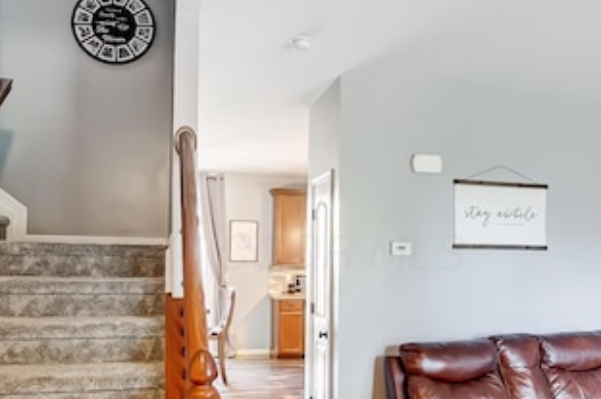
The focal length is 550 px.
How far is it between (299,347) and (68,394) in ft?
18.6

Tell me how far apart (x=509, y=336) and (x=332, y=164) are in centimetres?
174

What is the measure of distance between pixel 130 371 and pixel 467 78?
9.62 ft

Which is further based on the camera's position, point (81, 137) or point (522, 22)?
point (81, 137)

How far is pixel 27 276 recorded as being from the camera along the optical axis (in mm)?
2999

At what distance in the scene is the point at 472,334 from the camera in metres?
3.88

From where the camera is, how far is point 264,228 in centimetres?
831

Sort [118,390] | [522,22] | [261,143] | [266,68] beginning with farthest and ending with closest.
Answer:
[261,143]
[266,68]
[522,22]
[118,390]

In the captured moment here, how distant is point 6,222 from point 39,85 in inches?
39.6

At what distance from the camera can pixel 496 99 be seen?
4166 millimetres

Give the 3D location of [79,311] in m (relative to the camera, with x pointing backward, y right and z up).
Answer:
(-2.81, -1.09, -0.57)

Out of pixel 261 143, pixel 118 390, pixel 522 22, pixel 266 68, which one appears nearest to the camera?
pixel 118 390

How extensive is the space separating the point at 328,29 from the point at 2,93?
1.65 meters

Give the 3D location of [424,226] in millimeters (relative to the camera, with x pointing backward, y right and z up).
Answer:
(-3922, 904, -202)

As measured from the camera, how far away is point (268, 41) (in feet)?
10.9

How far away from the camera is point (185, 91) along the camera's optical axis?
3.05 m

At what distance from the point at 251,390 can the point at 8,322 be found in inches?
152

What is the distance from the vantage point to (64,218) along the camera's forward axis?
13.1 feet

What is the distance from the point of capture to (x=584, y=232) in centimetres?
421

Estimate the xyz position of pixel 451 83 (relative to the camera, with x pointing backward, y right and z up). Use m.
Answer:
(-4.05, 1.11, 0.83)

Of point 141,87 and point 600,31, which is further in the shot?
point 141,87

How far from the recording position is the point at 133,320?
103 inches
